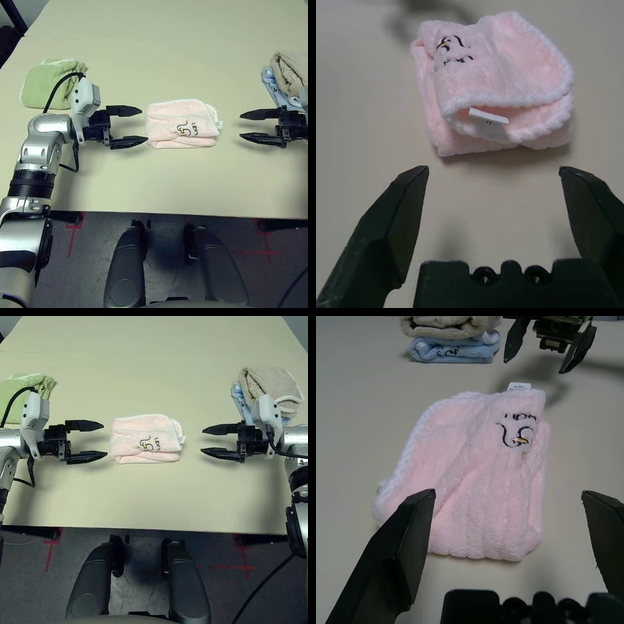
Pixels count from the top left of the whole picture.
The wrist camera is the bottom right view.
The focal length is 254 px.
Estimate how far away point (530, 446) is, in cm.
21.4
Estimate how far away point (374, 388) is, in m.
0.385
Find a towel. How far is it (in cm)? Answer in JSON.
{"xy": [480, 483], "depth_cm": 19.1}
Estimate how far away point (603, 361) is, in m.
0.451
